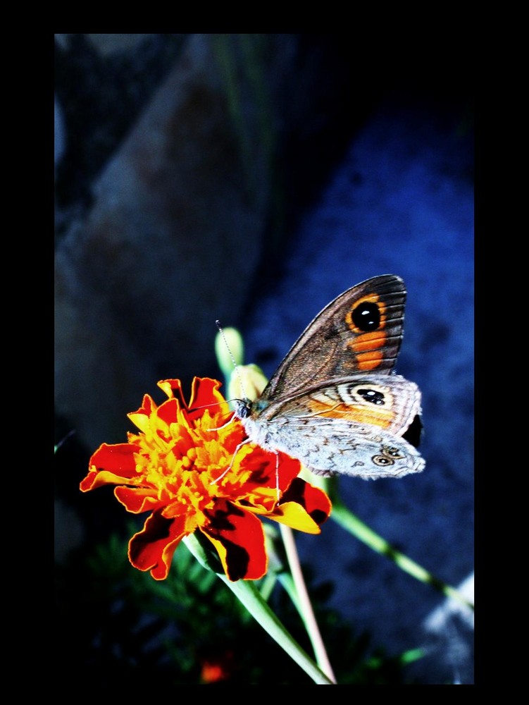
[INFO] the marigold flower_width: 2 inches
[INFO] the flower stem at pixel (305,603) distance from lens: 8 inches
